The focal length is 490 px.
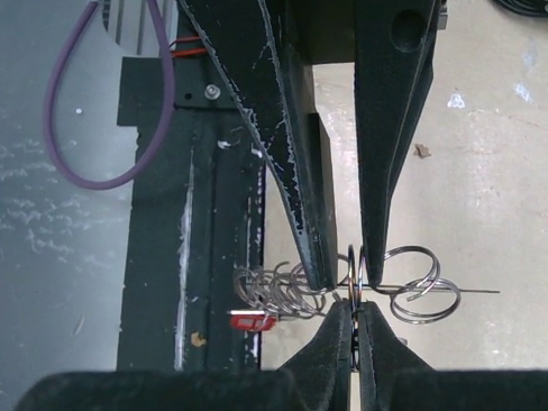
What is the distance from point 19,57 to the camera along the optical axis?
1.567 ft

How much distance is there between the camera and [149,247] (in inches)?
17.10

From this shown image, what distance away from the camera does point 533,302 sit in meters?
0.406

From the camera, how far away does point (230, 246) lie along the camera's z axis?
1.420 feet

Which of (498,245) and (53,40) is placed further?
(53,40)

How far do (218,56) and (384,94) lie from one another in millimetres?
39

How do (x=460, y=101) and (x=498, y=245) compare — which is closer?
(x=498, y=245)

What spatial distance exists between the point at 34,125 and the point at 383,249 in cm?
40.8

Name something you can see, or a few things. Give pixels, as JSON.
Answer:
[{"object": "red-headed key", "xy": [253, 320]}]

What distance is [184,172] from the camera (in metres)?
0.448

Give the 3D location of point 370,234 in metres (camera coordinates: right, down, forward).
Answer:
(0.028, 0.008, 0.137)

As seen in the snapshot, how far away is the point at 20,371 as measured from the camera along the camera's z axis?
1.379 ft

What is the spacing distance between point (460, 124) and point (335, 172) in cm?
13.1

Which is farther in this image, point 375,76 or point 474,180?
point 474,180

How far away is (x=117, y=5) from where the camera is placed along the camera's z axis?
48.3cm

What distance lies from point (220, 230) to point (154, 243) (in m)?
0.055

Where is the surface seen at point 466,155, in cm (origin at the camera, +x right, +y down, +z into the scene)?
(18.2, -4.8, 43.9)

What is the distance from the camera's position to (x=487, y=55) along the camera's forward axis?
1.504 feet
